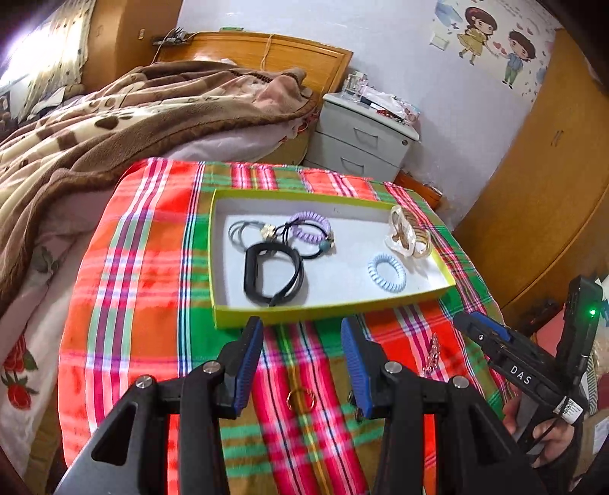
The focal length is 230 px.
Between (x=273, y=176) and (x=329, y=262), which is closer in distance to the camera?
(x=329, y=262)

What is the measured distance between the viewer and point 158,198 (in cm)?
23.7

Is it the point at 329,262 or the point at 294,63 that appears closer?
the point at 329,262

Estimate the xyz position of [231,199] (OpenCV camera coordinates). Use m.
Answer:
(-0.080, -0.071, 0.252)

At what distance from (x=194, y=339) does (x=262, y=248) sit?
0.343 feet

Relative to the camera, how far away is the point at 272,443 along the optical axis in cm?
12.8

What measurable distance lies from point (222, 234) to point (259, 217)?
5.3 centimetres

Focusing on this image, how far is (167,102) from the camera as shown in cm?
60.0

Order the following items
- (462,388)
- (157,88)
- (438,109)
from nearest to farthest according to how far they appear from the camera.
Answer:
(462,388) → (157,88) → (438,109)

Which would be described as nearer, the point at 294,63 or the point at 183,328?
the point at 183,328

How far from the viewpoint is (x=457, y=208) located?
1.213 metres

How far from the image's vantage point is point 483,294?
310 millimetres

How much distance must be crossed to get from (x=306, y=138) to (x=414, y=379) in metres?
0.969

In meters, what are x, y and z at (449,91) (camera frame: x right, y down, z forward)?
(0.809, -0.930, 0.827)

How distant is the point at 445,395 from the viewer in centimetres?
6.4

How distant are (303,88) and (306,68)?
341 millimetres

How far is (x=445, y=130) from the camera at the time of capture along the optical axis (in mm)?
975

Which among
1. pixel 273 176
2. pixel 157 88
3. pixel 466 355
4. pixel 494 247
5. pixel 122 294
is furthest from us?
pixel 494 247

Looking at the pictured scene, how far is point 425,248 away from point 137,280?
1.052 feet

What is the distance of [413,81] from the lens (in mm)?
878

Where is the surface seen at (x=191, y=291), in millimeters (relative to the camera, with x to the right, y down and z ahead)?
(-96, 25, 188)

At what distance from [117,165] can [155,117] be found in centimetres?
13.5

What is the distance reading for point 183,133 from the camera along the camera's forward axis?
39.0 centimetres
